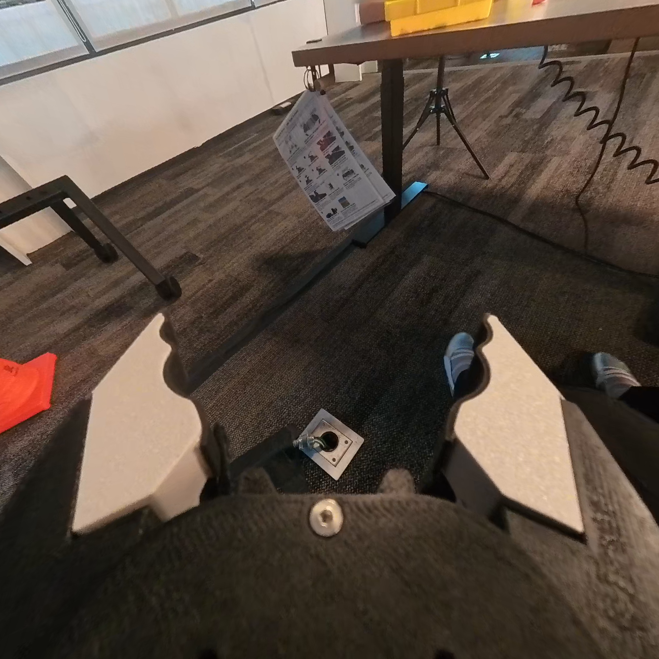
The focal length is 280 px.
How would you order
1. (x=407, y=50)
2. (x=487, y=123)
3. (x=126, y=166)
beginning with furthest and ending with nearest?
(x=126, y=166) > (x=487, y=123) > (x=407, y=50)

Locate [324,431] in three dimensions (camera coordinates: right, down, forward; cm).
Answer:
(-1.3, 28.9, 78.3)

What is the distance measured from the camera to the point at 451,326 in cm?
92.0

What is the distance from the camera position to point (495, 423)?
7.2 cm

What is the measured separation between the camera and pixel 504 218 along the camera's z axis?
1.211 metres

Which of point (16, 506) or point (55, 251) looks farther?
point (55, 251)

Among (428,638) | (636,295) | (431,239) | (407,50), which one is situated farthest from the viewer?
(431,239)

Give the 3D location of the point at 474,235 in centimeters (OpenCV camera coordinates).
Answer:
(61.9, -40.3, 118.2)

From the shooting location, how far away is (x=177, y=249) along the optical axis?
5.195 feet

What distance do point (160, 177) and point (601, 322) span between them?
3067mm

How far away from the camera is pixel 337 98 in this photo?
2.962 m

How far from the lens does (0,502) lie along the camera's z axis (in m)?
0.823

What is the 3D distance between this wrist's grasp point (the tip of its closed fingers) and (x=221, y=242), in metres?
1.578

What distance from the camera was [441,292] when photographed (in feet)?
3.345

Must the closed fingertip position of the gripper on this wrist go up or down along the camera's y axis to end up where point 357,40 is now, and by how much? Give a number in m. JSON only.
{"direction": "up", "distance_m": 0.668}

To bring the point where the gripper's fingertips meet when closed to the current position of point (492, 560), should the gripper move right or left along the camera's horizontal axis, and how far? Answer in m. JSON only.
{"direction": "right", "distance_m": 0.026}

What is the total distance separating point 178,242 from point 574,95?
2.746 metres

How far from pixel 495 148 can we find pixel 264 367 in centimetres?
182.1

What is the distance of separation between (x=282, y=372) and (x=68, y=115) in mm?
2556

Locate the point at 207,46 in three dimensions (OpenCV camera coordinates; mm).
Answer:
(-1052, -2443, 2384)

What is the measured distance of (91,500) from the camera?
0.056 m

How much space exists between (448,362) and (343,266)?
62.2cm

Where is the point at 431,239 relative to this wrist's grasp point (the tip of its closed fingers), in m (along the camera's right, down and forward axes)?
(0.447, -0.380, 1.064)

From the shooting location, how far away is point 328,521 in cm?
5.2

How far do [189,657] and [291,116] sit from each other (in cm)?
124.5

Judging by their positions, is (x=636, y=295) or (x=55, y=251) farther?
(x=55, y=251)

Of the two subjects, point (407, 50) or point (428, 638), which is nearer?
point (428, 638)
